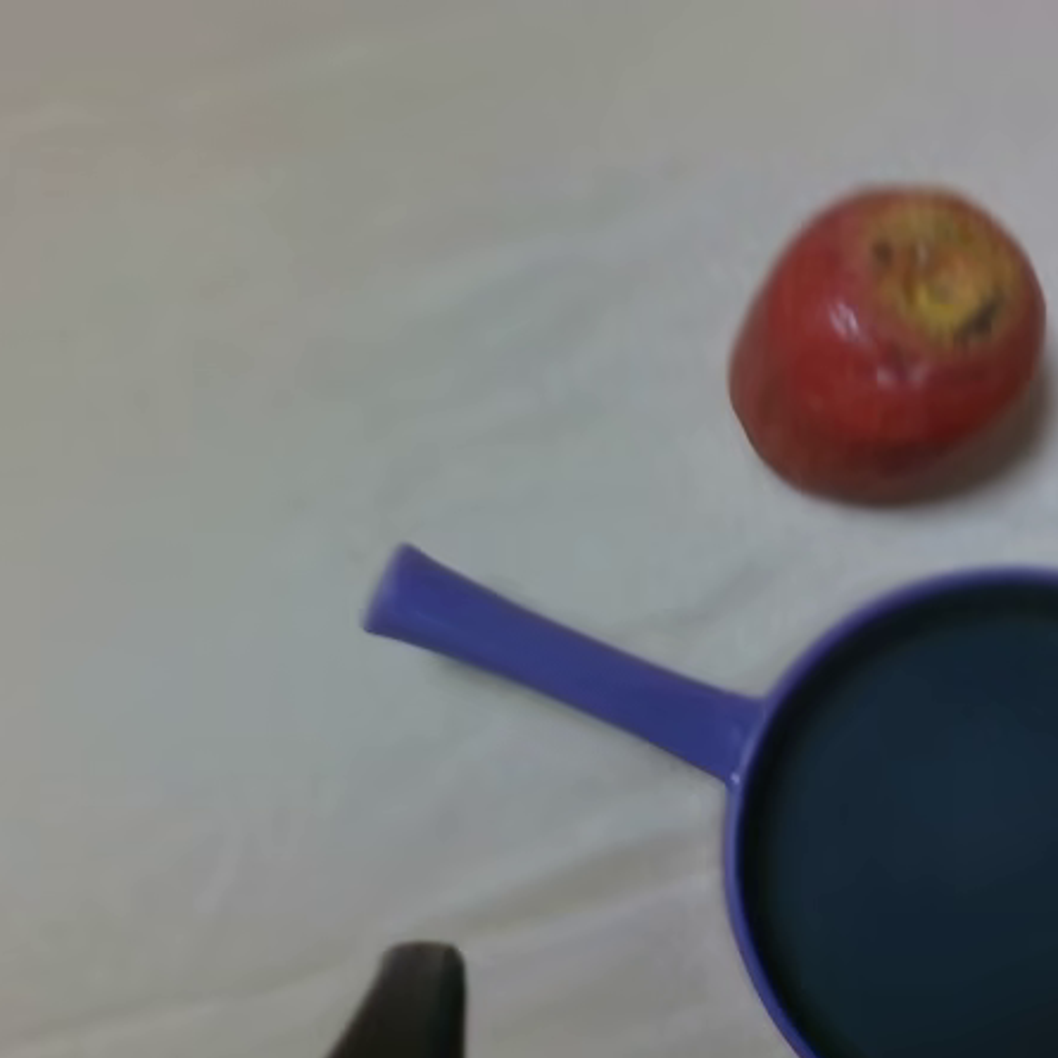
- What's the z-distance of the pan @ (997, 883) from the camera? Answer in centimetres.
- Depth: 37.3 centimetres.
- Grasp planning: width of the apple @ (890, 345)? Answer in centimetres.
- About 8.0 centimetres, judging by the image.
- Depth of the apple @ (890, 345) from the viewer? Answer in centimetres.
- Roughly 33.6 centimetres from the viewpoint.
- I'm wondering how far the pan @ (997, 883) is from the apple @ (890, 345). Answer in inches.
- ~5.6 inches
